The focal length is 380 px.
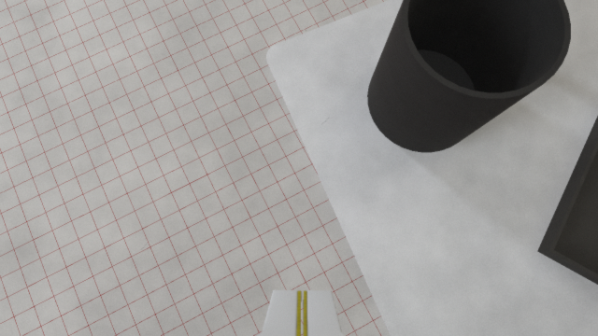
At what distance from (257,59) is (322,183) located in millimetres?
111

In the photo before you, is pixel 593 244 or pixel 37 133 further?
pixel 37 133

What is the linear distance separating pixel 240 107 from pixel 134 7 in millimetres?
124

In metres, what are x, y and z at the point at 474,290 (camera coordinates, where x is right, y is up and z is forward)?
(0.118, -0.083, 0.257)

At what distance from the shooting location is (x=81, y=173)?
0.28m

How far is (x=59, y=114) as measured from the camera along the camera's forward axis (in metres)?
0.29

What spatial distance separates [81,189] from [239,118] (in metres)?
0.12

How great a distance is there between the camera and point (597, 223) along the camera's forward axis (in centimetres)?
26.3

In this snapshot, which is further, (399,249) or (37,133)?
(37,133)

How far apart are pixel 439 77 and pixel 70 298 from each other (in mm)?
271

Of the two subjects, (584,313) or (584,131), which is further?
(584,131)

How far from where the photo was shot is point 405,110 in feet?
0.74

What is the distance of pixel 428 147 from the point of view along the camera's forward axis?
263 millimetres

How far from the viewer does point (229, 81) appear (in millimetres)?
294

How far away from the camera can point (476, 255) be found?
262 mm

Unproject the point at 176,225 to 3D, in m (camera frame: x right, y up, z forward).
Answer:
(-0.087, -0.041, 0.271)

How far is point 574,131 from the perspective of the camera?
0.920 feet
